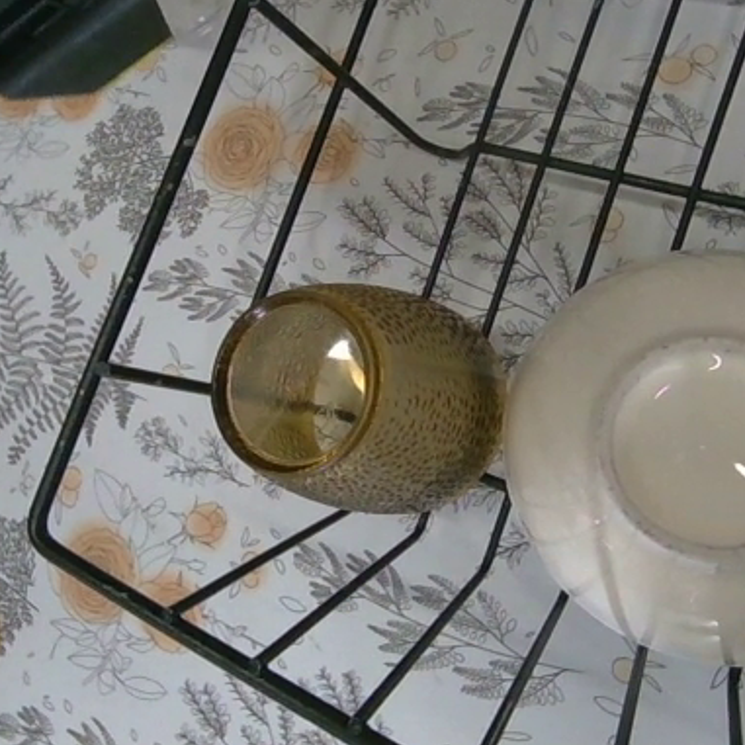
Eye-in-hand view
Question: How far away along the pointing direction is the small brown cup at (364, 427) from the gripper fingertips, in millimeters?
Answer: Roughly 84 mm ahead of the tips.

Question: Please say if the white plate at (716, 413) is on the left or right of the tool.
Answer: Confirmed: right.

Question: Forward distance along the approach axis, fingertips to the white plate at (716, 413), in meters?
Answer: About 0.070 m along the axis.

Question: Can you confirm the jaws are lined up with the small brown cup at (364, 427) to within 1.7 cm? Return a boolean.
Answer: False

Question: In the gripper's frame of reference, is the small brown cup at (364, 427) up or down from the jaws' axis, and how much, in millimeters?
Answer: Move 32 mm down.

